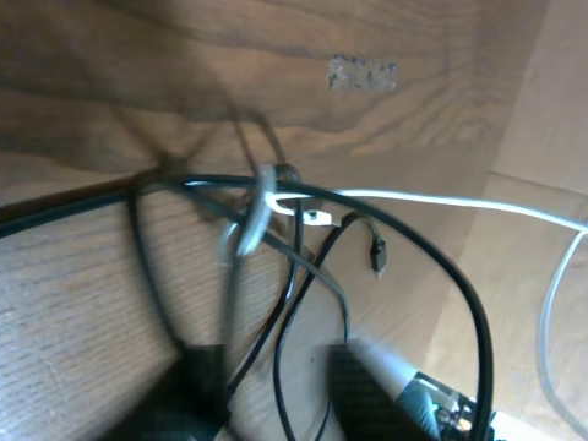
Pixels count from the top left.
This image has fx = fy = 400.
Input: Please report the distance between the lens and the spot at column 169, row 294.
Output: Its depth is about 16 cm.
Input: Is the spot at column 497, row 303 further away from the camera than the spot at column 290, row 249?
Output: yes
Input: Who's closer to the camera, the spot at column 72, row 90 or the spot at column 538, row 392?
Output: Going with the spot at column 72, row 90.
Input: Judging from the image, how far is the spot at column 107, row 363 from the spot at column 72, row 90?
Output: About 10 cm apart.
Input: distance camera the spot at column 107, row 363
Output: Approximately 14 cm.
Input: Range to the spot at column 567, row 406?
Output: Roughly 67 cm.
